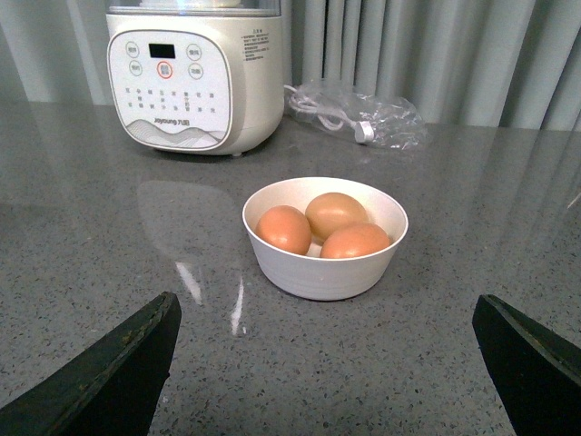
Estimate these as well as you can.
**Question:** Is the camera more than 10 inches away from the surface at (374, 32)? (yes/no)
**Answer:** yes

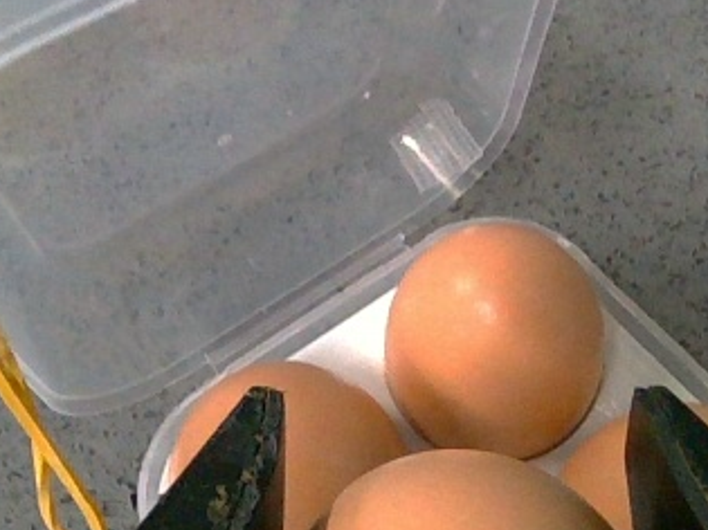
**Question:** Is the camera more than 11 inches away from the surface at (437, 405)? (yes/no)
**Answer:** no

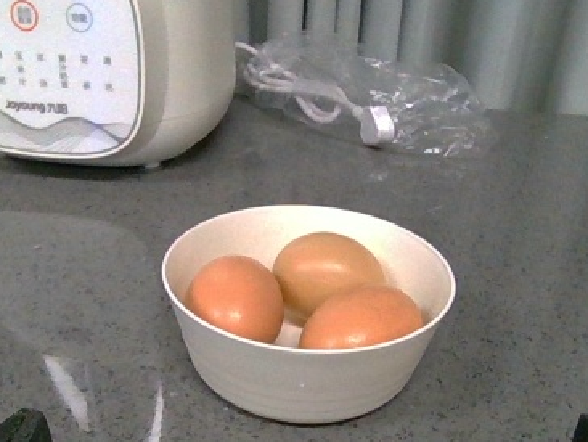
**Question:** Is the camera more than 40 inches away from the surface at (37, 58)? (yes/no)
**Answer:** no

